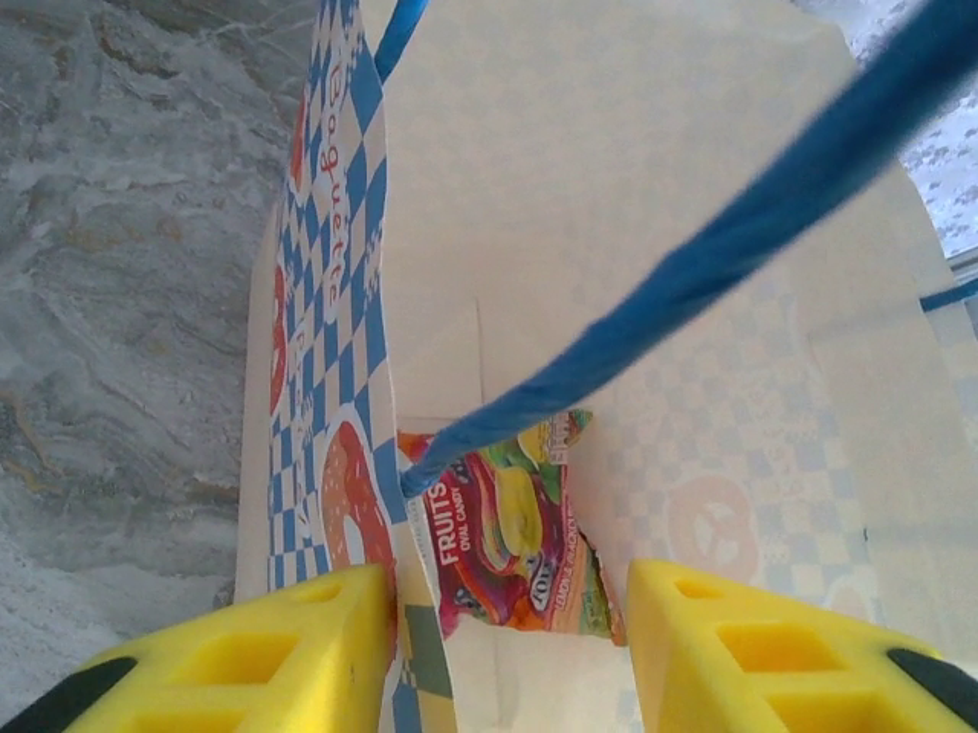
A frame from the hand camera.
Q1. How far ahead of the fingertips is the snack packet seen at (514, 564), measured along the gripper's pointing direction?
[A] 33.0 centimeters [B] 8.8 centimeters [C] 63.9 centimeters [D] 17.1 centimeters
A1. [D] 17.1 centimeters

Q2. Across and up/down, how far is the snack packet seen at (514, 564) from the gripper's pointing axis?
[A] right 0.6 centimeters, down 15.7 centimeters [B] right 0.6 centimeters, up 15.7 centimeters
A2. [A] right 0.6 centimeters, down 15.7 centimeters

